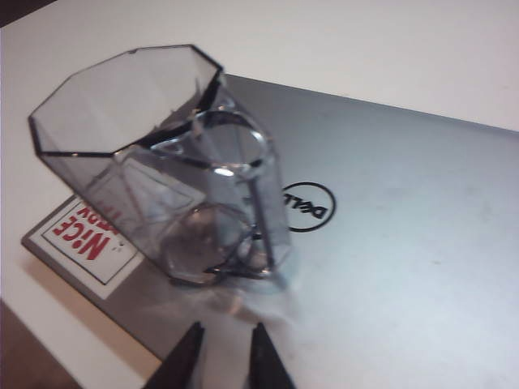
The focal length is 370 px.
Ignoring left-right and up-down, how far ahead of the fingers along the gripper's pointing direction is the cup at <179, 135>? That'd be 5.6 cm.
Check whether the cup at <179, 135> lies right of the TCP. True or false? False.
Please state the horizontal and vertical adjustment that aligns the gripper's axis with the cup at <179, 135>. The gripper should go 2.1 cm to the left and 3.2 cm up.
